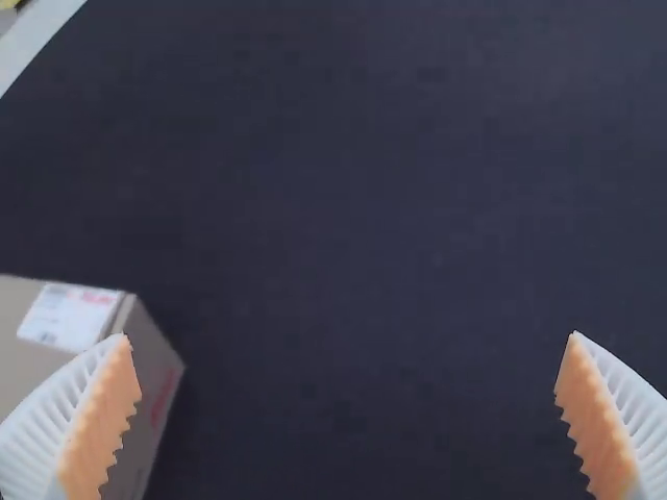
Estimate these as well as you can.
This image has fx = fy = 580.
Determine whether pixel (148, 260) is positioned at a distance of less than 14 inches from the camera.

No

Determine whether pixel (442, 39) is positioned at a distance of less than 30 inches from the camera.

Yes

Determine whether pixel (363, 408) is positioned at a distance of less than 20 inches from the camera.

Yes

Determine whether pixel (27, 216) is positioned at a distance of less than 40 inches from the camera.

Yes

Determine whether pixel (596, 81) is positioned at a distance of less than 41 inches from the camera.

Yes

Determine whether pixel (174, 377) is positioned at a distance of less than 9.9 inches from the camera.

No

